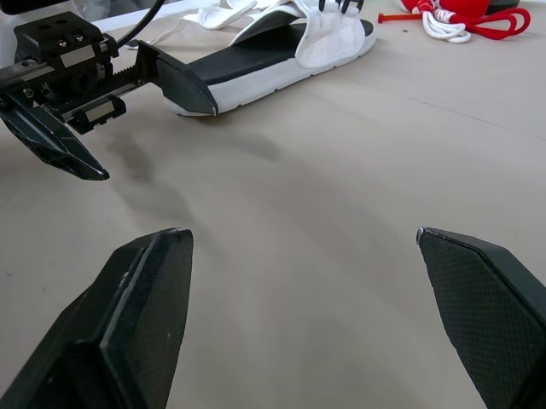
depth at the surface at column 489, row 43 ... 0.378 m.
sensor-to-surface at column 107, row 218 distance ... 0.203 m.
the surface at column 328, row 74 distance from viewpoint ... 0.339 m.
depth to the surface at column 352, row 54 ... 0.352 m.
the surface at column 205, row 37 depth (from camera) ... 0.447 m.
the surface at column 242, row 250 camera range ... 0.174 m.
